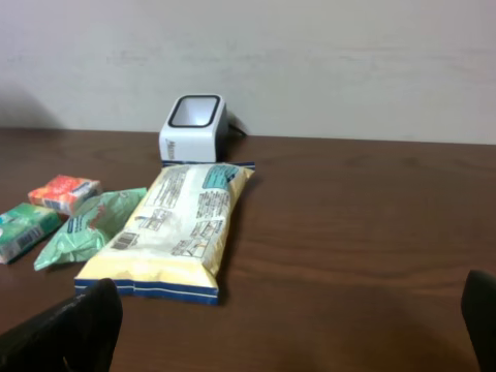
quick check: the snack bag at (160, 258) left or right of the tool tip left
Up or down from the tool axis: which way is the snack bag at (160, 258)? down
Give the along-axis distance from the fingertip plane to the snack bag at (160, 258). about 17.4 centimetres
